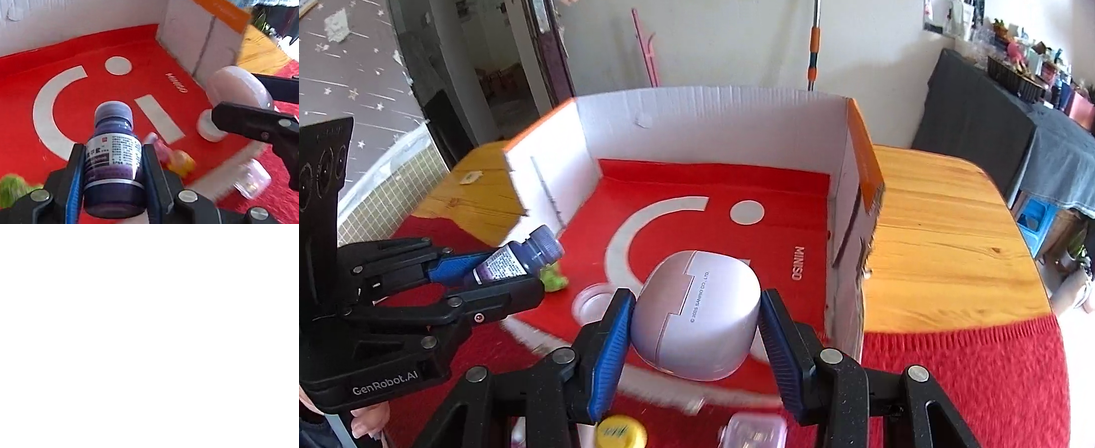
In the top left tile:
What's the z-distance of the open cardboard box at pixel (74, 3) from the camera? About 26.8 centimeters
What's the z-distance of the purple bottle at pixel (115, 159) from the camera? About 10.3 centimeters
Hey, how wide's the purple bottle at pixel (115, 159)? About 2.6 centimeters
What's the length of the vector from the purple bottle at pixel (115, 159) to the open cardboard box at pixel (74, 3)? About 21.6 centimeters
